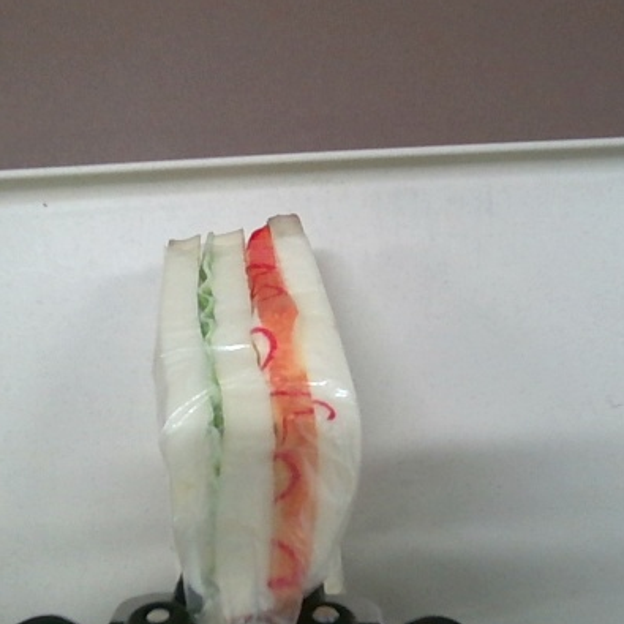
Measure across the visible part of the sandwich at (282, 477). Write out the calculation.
True span ≈ 4.1 cm
Opposite edges: (170, 492), (358, 467)
Span in the image = √((358 − 170)² + (492 − 467)²) = 190 px
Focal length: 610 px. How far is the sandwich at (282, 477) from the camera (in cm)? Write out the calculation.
Depth = focal length × true span / span in the image = 610 × 4.1 / 190 = 13.2 cm
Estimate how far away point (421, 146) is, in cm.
25.4
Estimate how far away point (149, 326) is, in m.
0.245
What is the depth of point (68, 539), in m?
0.243
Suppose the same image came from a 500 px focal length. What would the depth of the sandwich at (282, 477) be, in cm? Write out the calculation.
Depth = focal length × true span / span in the image = 500 × 4.1 / 190 = 10.8 cm
